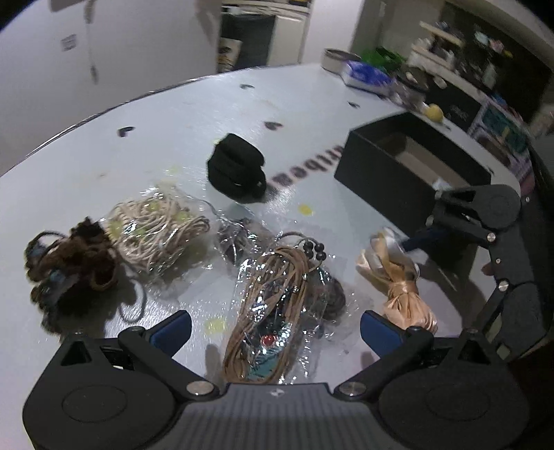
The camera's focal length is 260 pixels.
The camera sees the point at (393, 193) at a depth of 25.2 centimeters.
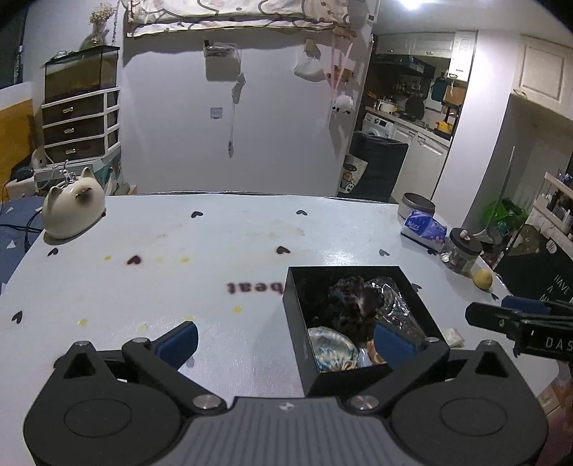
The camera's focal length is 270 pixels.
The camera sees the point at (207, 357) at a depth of 32.6 centimeters.
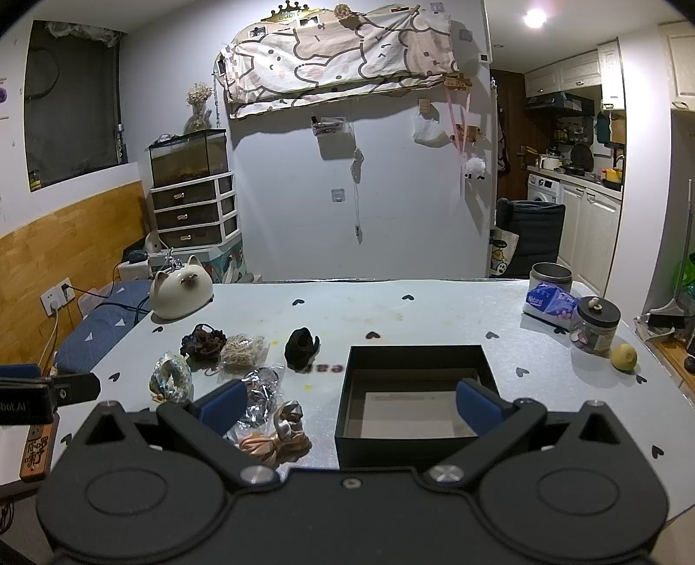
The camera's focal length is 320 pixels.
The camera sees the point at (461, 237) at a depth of 134.8 centimeters.
